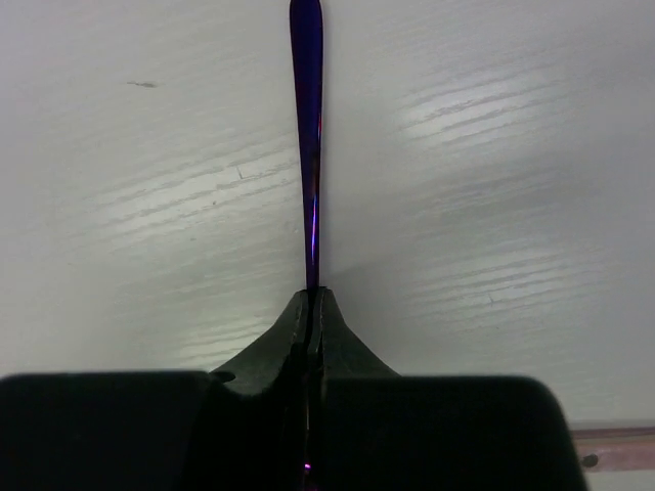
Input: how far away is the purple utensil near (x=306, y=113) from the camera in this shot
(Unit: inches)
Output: 5.3
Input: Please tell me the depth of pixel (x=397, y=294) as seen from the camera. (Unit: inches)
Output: 5.9
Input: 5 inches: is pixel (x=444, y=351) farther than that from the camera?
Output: yes
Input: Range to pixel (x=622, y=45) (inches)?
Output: 5.0
